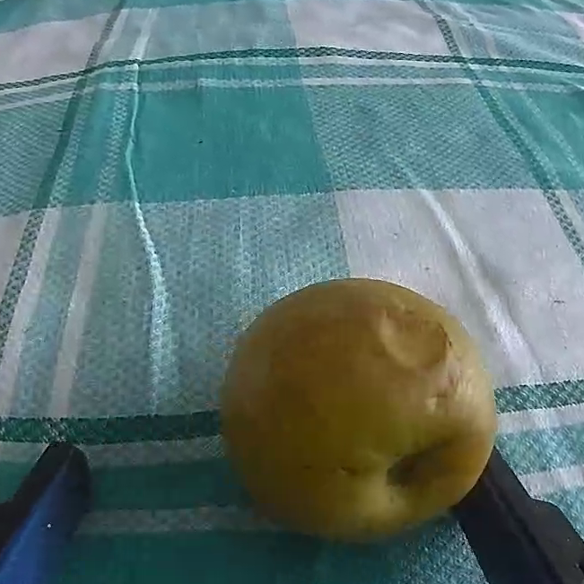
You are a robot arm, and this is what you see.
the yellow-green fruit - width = 0.05 m.
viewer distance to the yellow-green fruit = 0.08 m.
